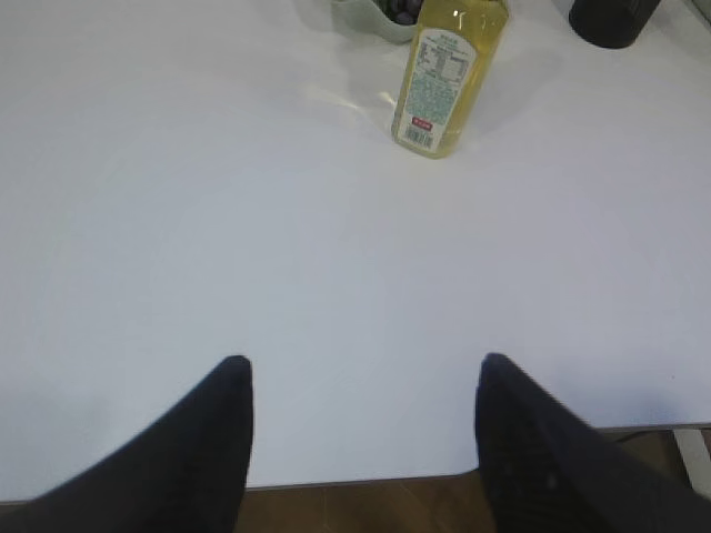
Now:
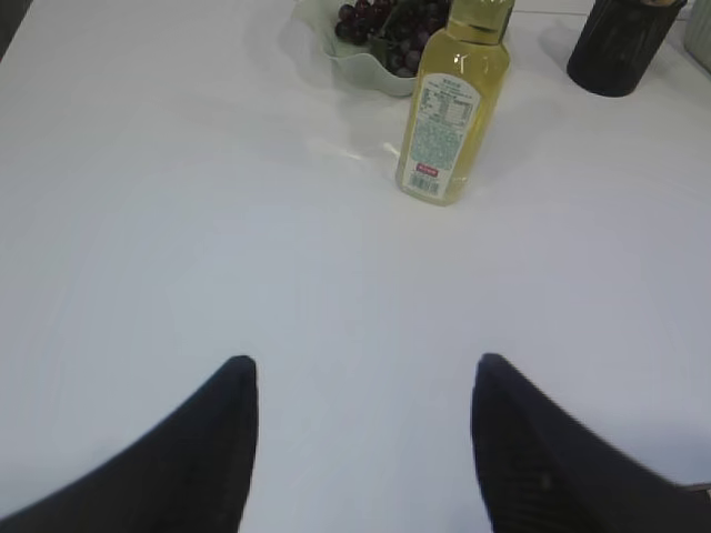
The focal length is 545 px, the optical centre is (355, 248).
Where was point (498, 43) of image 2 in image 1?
[496, 1]
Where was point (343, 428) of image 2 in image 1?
[335, 367]
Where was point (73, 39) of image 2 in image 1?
out of view
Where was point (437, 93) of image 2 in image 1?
[434, 49]
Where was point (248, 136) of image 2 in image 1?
[246, 81]
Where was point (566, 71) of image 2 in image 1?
[567, 18]
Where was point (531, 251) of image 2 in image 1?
[519, 205]
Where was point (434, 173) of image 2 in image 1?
[429, 127]
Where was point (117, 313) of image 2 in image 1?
[122, 257]
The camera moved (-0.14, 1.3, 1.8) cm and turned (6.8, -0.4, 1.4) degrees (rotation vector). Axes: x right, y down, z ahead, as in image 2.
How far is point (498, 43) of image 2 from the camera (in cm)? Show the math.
Match in image 1: (496, 1)
Lens distortion: small
Corrected for the turn = (496, 1) rotated by (-6.8, 0.4, -1.4) degrees = (489, 72)
Disparity in y = 72 - 43 = 29 px
Pixels from centre = 72 - 248 = -176 px
Depth = (focal length · move down - pixels from centre · move ahead) / disparity = (545 · 1.3 - (-176) · 1.8) / 29 = (708.5 - (-316.8)) / 29 = 1025.3 / 29 = 35.4 cm
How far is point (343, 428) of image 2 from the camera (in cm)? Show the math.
Match in image 1: (335, 367)
Lens distortion: small
Corrected for the turn = (335, 367) rotated by (-6.8, 0.4, -1.4) degrees = (342, 437)
Disparity in y = 437 - 428 = 9 px, too small to triangulate
Depth ≈ 34.3 cm
